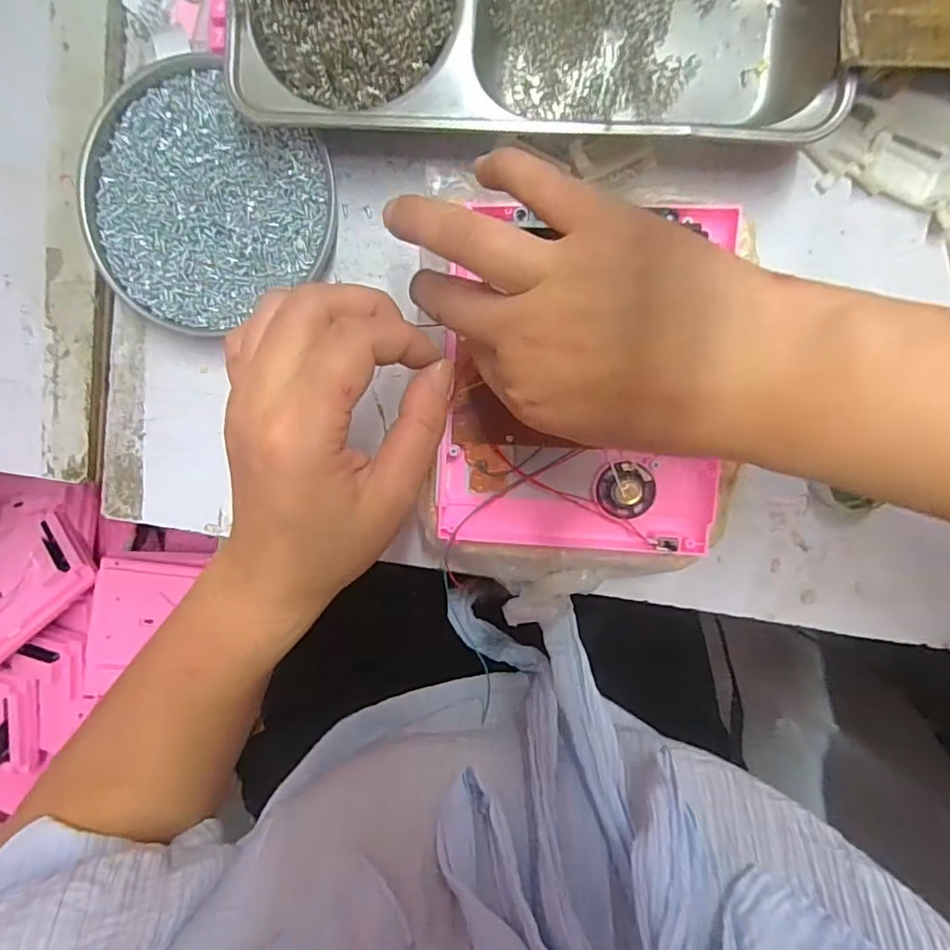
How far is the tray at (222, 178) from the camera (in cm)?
30.2
